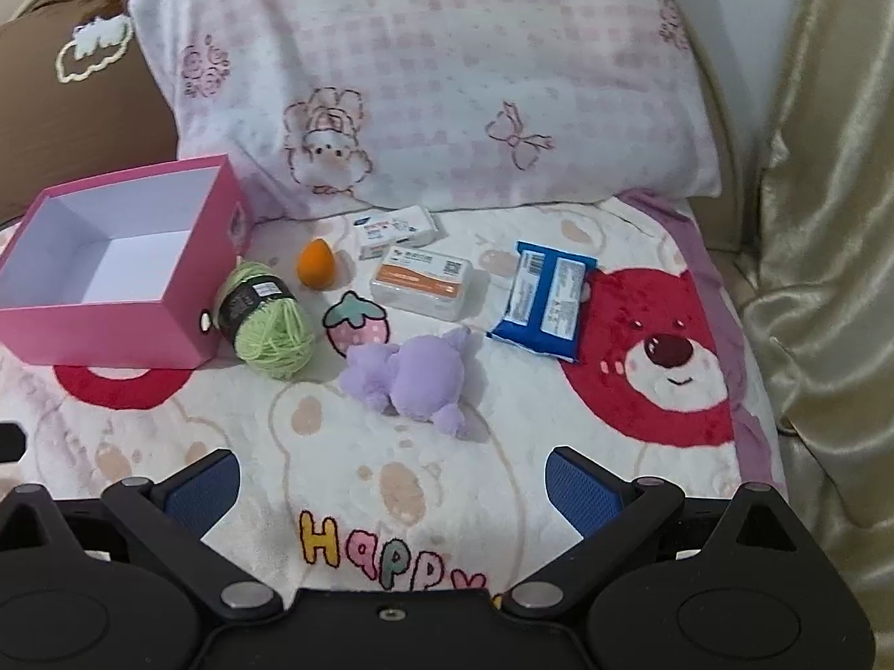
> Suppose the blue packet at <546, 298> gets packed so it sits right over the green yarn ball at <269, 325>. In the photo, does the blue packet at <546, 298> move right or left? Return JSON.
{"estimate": "left"}
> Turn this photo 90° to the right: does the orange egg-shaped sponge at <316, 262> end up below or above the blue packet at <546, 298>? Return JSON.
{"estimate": "above"}
